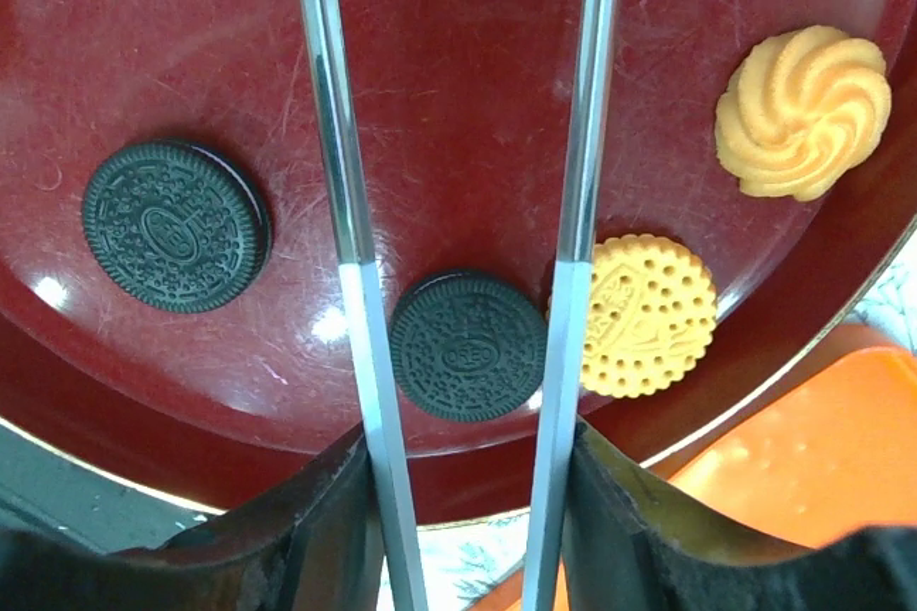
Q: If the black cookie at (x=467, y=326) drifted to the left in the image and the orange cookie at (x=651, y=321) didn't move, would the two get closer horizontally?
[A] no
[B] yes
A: [A] no
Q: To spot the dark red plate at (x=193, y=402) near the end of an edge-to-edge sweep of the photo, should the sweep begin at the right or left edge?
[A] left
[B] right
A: [B] right
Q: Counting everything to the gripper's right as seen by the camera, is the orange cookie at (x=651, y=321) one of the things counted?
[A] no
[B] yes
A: [B] yes
